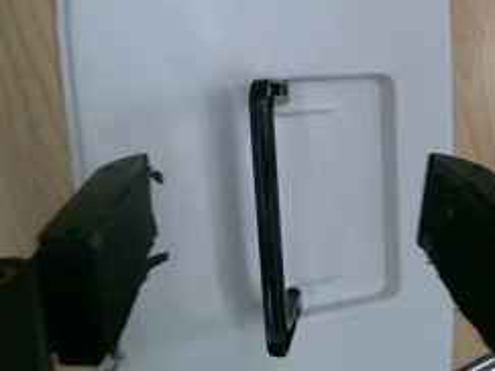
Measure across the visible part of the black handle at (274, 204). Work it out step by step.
Physical size ≈ 10.3 cm
Opposite edges: (267, 79), (283, 354)
Size in pixels = √((283 − 267)² + (354 − 79)²) = 275 px
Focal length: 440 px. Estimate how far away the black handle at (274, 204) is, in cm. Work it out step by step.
Depth = focal length × physical size ÷ size in pixels = 440 × 10.3 ÷ 275 = 16.5 cm
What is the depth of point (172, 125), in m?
0.184
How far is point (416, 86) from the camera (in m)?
0.210
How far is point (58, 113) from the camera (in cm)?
19.7
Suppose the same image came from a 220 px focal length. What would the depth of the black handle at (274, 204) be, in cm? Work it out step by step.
Depth = focal length × physical size ÷ size in pixels = 220 × 10.3 ÷ 275 = 8.2 cm
